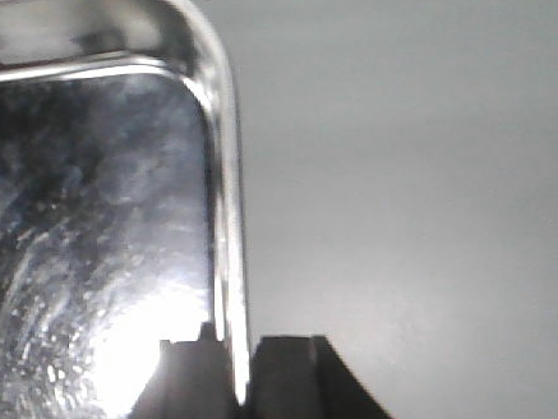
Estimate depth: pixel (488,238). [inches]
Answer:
43.3 inches
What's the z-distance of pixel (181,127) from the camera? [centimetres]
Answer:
18.5 centimetres
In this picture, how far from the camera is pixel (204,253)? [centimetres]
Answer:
17.8 centimetres
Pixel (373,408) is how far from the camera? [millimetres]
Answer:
94 millimetres
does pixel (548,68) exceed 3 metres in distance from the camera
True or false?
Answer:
false
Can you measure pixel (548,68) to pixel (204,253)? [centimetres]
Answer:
157.0 centimetres
